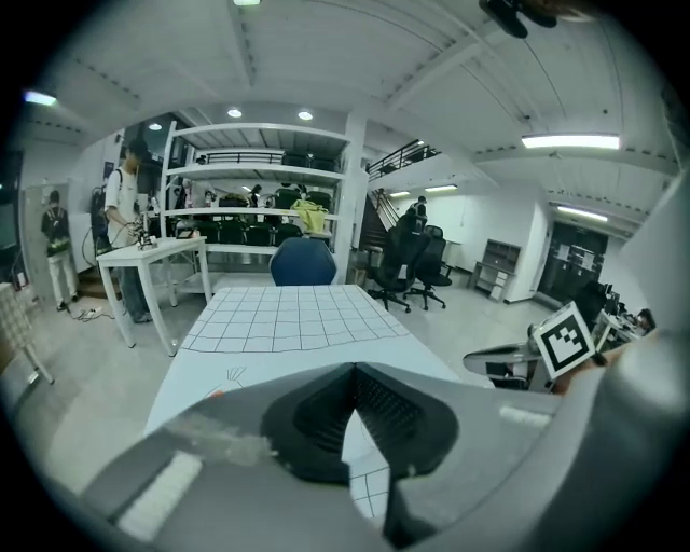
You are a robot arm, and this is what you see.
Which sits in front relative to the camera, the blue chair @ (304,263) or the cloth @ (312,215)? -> the blue chair
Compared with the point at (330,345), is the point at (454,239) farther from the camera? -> yes
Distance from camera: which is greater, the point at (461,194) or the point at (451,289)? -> the point at (461,194)
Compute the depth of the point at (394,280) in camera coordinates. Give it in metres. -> 1.65 m
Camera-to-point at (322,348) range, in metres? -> 0.37 m
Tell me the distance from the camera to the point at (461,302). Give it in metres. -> 2.49 m
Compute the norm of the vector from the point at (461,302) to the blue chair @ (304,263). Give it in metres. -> 2.74 m
